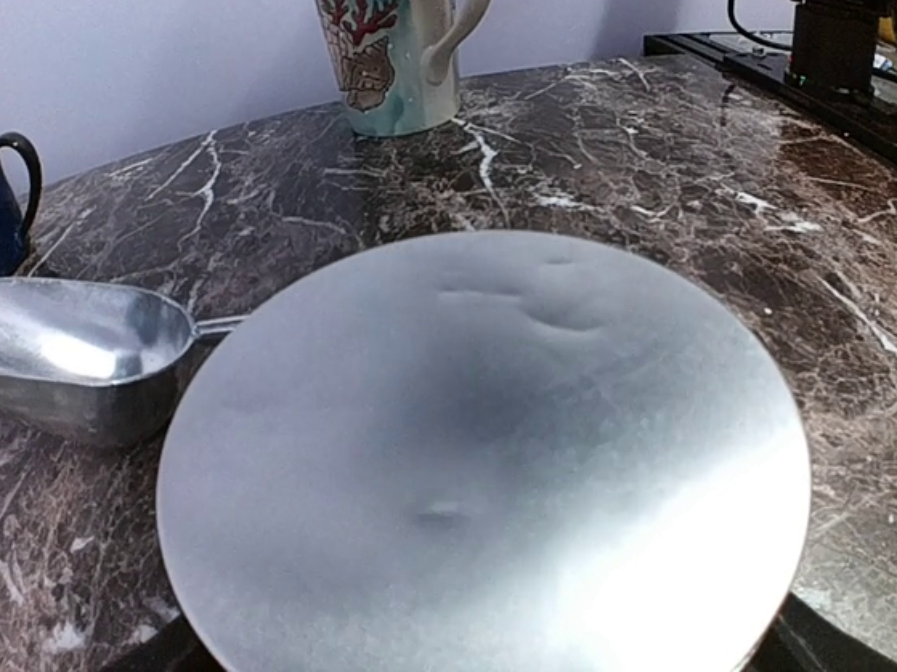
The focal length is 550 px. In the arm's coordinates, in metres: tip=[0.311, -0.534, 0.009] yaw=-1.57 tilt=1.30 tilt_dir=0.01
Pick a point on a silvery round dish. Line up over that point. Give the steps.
Silvery round dish: at (501, 451)
Going straight down, the gripper lands at: (493, 580)
Error right in the picture ≈ 0.003 m
Error up in the picture ≈ 0.003 m
Picture right, in the arm's axes = (cos(yaw), sin(yaw)) = (cos(-1.57), sin(-1.57)) = (0.001, -1.000)
Picture up, in the arm's axes = (-sin(yaw), cos(yaw)) = (1.000, 0.001)
Move = error right * picture right + error up * picture up = 0.003 * (0.001, -1.000) + 0.003 * (1.000, 0.001) = (0.003, -0.003) m
New position = tip + move = (0.311, -0.534) + (0.003, -0.003) = (0.314, -0.537) m
Length of the move = sqrt(0.003^2 + (-0.003)^2) = 0.004 m
Lined up before moving (within 0.02 m)? 0.004 < 0.02, so yes
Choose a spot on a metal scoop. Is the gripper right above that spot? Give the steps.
Metal scoop: at (81, 358)
Going straight down, the gripper lands at: (493, 580)
Error right in the picture ≈ -0.132 m
Error up in the picture ≈ 0.062 m
Picture right, in the arm's axes = (cos(yaw), sin(yaw)) = (cos(-1.57), sin(-1.57)) = (0.001, -1.000)
Picture up, in the arm's axes = (-sin(yaw), cos(yaw)) = (1.000, 0.001)
Move = error right * picture right + error up * picture up = -0.132 * (0.001, -1.000) + 0.062 * (1.000, 0.001) = (0.062, 0.132) m
New position = tip + move = (0.311, -0.534) + (0.062, 0.132) = (0.373, -0.402) m
Length of the move = sqrt(0.062^2 + 0.132^2) = 0.146 m
Lined up (within 0.02 m)? 0.146 >= 0.02, so no
